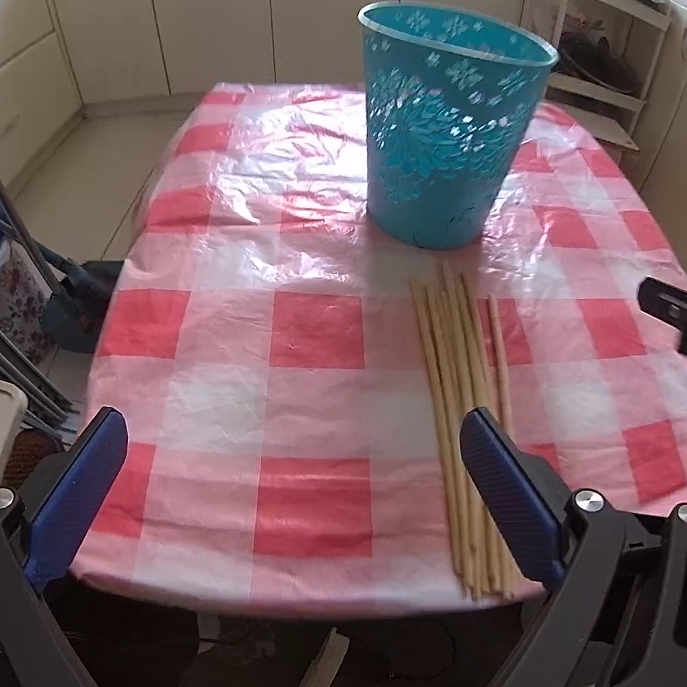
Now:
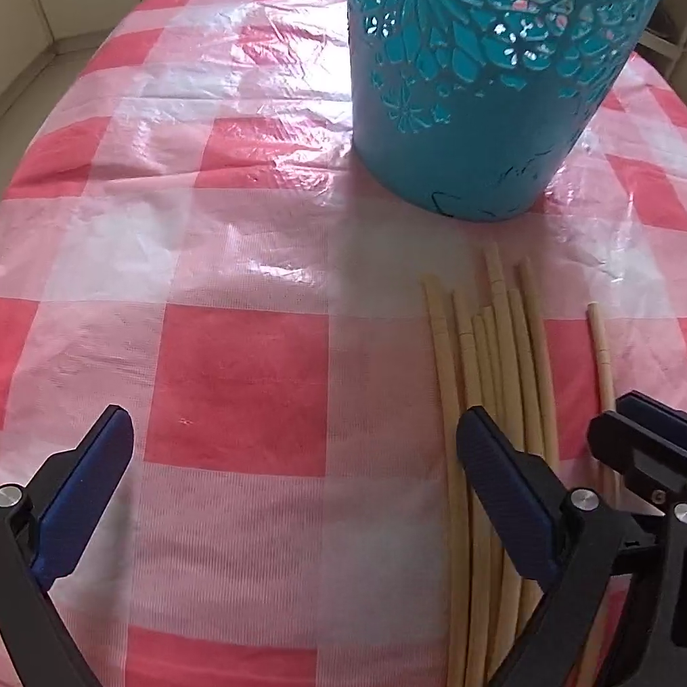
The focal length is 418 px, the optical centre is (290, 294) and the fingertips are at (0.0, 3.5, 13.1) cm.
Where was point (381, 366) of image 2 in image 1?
[390, 320]
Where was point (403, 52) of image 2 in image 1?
[395, 162]
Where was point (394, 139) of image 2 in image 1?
[390, 206]
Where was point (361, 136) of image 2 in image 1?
[373, 205]
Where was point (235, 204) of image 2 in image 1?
[304, 242]
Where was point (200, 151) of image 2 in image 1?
[278, 212]
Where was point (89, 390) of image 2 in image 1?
[232, 334]
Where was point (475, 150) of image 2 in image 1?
[432, 210]
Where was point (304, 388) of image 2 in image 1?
[351, 329]
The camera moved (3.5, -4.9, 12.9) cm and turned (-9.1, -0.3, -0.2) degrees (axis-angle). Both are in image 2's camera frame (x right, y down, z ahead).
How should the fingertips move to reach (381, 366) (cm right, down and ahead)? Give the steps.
Same point in image 1: (390, 320)
Lens distortion: small
With the camera's turn undone = (390, 320) rotated by (9.1, 0.3, 0.2) degrees = (393, 254)
Shift in y = 254 - 366 = -112 px
Pixels from centre = 254 - 294 = -40 px
Depth = (focal length × move down - pixels from centre × move ahead) / shift = (418 × (-4.9) - (-40) × 12.9) / (-112) = (-2048.2 - (-516)) / (-112) = -1532.2 / (-112) = 13.7 cm
Right of the camera = (x - centre x) × depth / focal length = (381 - 290) × 13.7 / 418 = 3.0 cm
Down from the camera = (y - centre y) × depth / focal length = (366 - 294) × 13.7 / 418 = 2.4 cm
Offset = (right, down, depth) - fingertips = (3.0, 2.4, 13.7) - (0.0, 3.5, 13.1) = (3.0, -1.1, 0.6) cm
Between the fingers? maybe
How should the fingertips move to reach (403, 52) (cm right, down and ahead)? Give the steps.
Same point in image 1: (395, 162)
Lens distortion: too large to triangulate
Estimated depth ≈ 11.4 cm
Right of the camera ≈ 3.6 cm
Down from the camera ≈ -7.7 cm
Offset = (right, down, depth) - fingertips = (3.6, -7.7, 11.4) - (0.0, 3.5, 13.1) = (3.6, -11.2, -1.7) cm
Between the fingers? no
